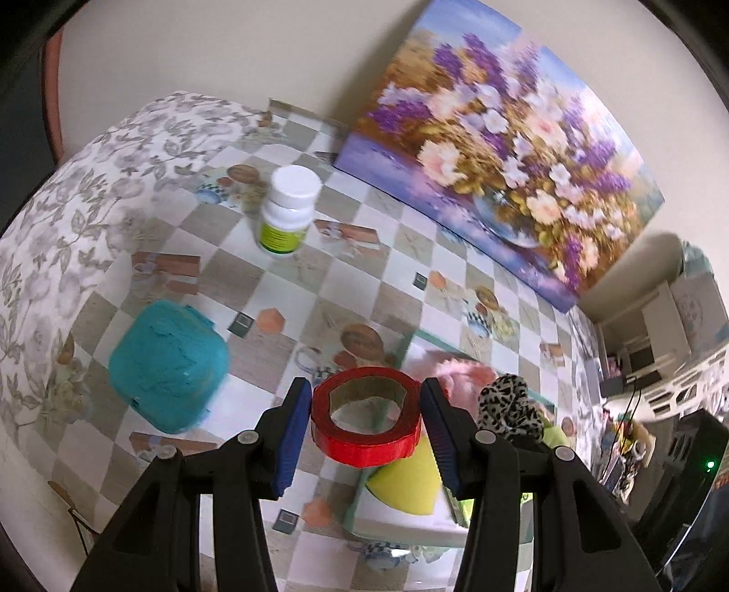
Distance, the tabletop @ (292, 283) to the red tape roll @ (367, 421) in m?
0.175 meters

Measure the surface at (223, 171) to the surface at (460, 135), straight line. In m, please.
0.367 meters

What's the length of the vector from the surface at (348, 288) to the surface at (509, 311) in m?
0.297 meters

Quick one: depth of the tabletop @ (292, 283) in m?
0.311 meters

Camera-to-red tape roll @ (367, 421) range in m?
0.277 meters

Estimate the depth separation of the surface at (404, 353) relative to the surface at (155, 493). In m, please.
0.268 meters

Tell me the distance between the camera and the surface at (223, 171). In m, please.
0.339 meters

